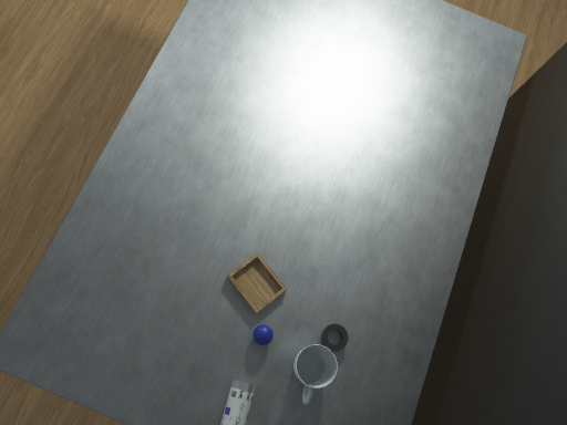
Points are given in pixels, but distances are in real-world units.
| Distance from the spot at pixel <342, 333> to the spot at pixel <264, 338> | 17 centimeters |
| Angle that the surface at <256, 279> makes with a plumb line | 90° |
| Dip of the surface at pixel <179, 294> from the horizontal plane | 0° |
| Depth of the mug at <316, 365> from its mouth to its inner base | 9 centimeters |
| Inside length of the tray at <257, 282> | 9 centimeters |
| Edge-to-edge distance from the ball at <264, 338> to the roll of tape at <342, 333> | 10 centimeters |
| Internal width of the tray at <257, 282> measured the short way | 7 centimeters |
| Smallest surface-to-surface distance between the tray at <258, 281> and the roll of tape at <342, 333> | 11 centimeters |
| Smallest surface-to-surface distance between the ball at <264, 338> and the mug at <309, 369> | 6 centimeters |
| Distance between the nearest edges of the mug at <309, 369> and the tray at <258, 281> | 12 centimeters |
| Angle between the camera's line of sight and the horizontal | 72° |
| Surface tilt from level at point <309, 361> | 0° |
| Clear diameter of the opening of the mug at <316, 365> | 8 centimeters |
